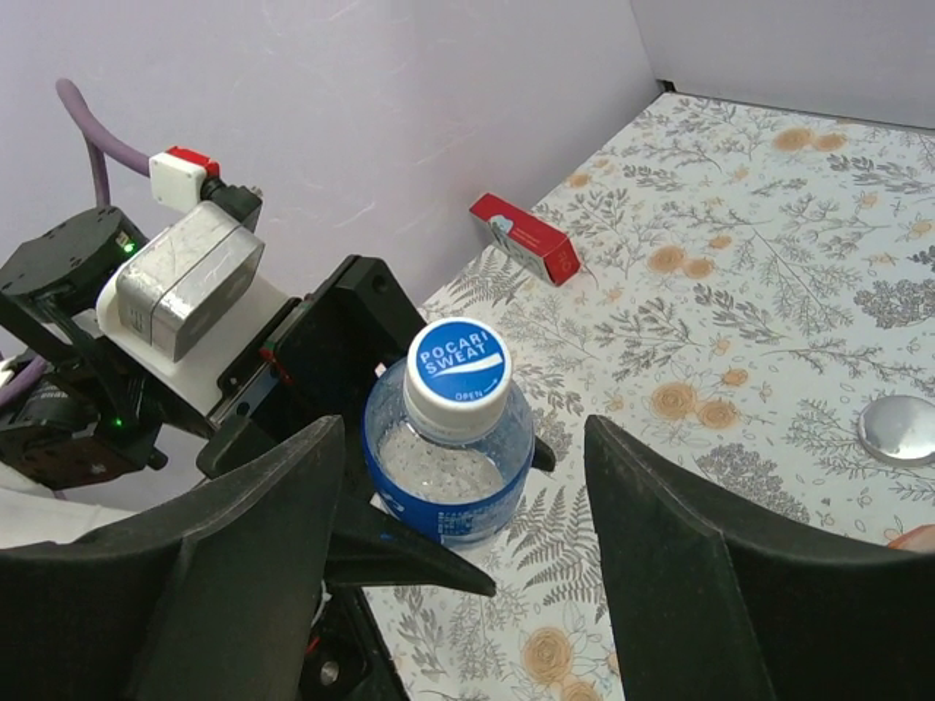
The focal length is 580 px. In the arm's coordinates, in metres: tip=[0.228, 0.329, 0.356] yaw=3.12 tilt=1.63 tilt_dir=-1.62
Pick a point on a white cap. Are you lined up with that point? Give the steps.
White cap: at (459, 365)
Going straight down, the gripper lands at: (462, 430)
Offset right in the picture ≈ 0.004 m
Offset up in the picture ≈ 0.015 m
Picture right, in the arm's axes = (cos(yaw), sin(yaw)) = (cos(3.12), sin(3.12)) = (-1.000, 0.022)
Picture up, in the arm's axes = (-sin(yaw), cos(yaw)) = (-0.022, -1.000)
Move = offset right × picture right + offset up × picture up = 0.004 × (-1.000, 0.022) + 0.015 × (-0.022, -1.000) = (-0.004, -0.015) m
New position = tip + move = (0.228, 0.329) + (-0.004, -0.015) = (0.224, 0.314) m
Distance to move = √((-0.004)² + (-0.015)²) = 0.016 m
Lined up (within 0.02 m)? 0.016 < 0.02, so yes
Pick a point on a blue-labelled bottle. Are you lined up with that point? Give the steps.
Blue-labelled bottle: at (449, 437)
Going straight down, the gripper lands at: (462, 430)
Offset right in the picture ≈ -0.010 m
Offset up in the picture ≈ 0.009 m
Picture right, in the arm's axes = (cos(yaw), sin(yaw)) = (cos(3.12), sin(3.12)) = (-1.000, 0.022)
Picture up, in the arm's axes = (-sin(yaw), cos(yaw)) = (-0.022, -1.000)
Move = offset right × picture right + offset up × picture up = -0.010 × (-1.000, 0.022) + 0.009 × (-0.022, -1.000) = (0.010, -0.009) m
New position = tip + move = (0.228, 0.329) + (0.010, -0.009) = (0.238, 0.320) m
Distance to move = √(0.010² + (-0.009)²) = 0.013 m
Lined up (within 0.02 m)? 0.013 < 0.02, so yes
